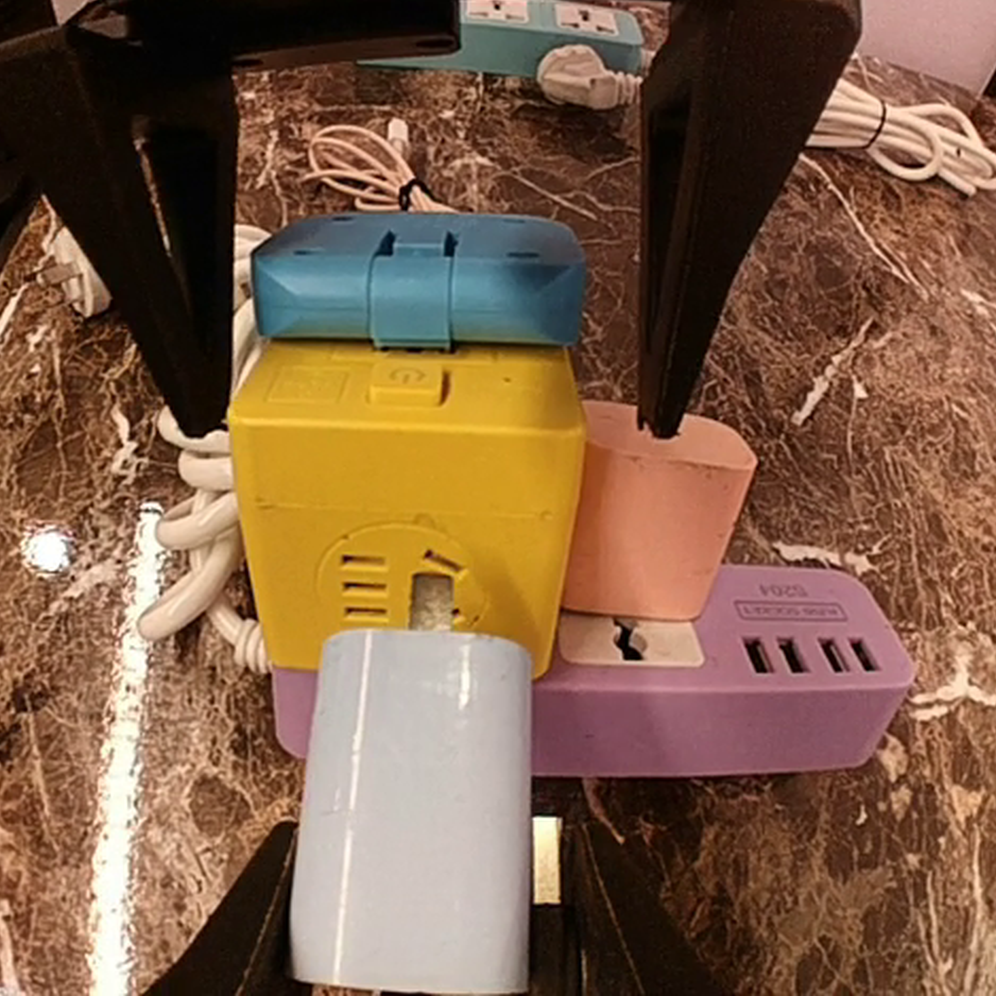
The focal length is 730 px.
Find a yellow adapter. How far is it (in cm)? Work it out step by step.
Position in the image: (408, 476)
Endpoints: (240, 504), (574, 512)
Apparent span = sqrt((574 - 240)^2 + (512 - 504)^2) = 334 px
Physical span: about 5.6 cm
Depth = focal length * physical span / apparent span = 730 * 5.6 / 334 = 12.2 cm
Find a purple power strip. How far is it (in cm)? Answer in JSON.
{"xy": [801, 687], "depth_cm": 15.1}
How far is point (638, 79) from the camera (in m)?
0.317
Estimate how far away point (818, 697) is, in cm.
15.2
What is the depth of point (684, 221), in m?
0.096
